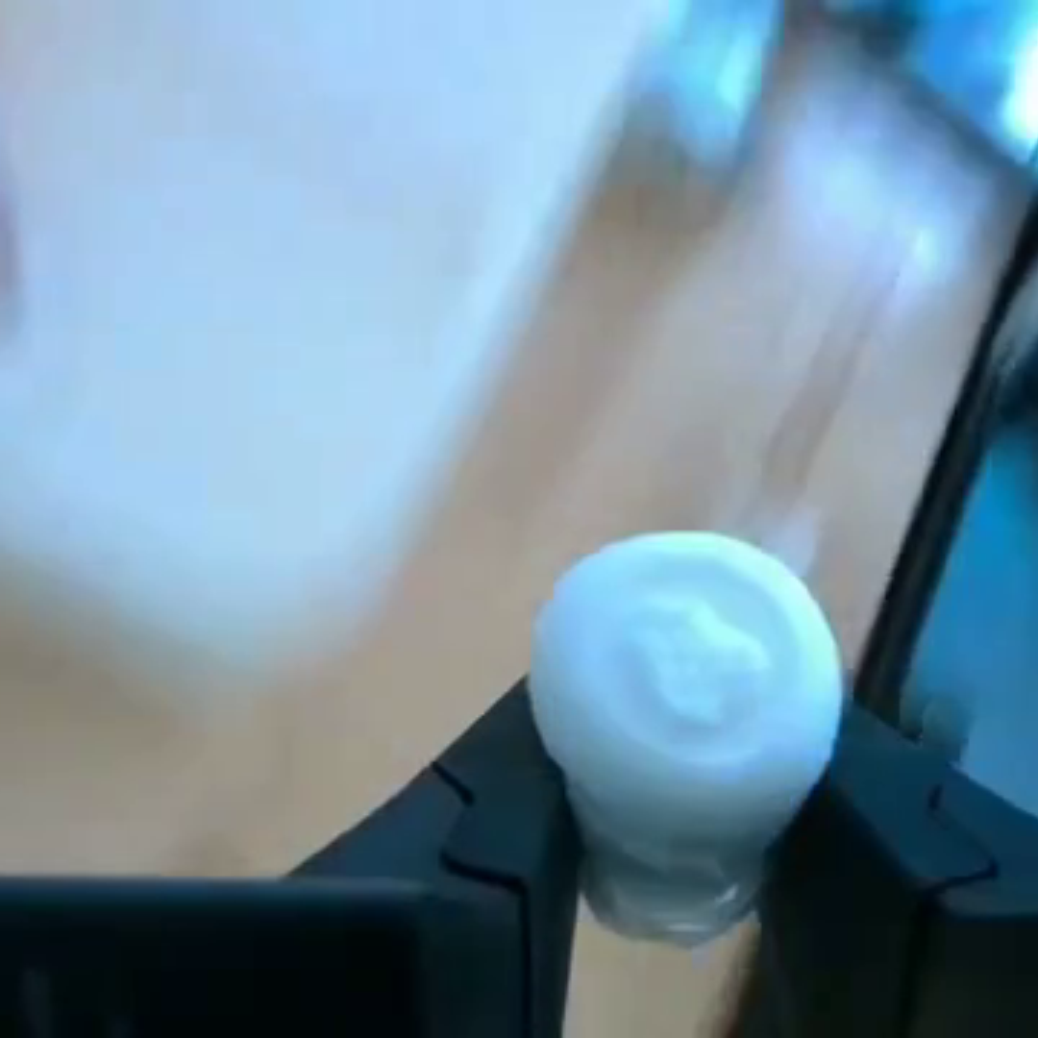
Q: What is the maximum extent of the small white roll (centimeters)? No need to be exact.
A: Looks like 4 centimeters.
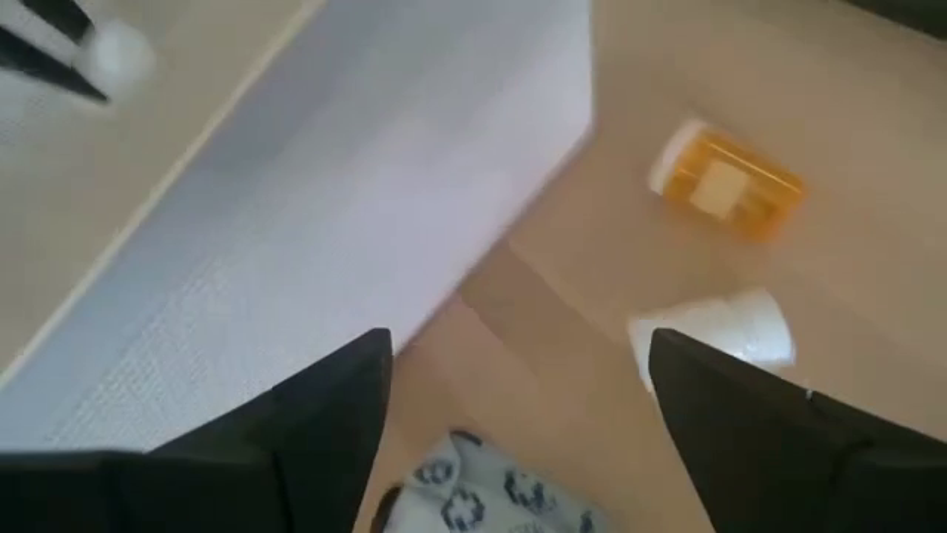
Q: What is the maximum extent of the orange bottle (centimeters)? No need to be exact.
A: Looks like 7 centimeters.
